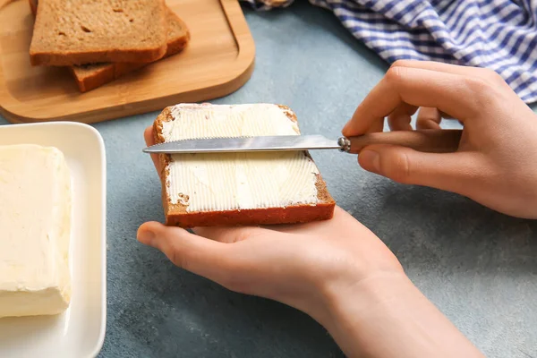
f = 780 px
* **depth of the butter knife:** 462mm
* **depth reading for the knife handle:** 468mm
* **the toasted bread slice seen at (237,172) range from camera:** 450mm
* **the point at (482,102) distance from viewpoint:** 463mm
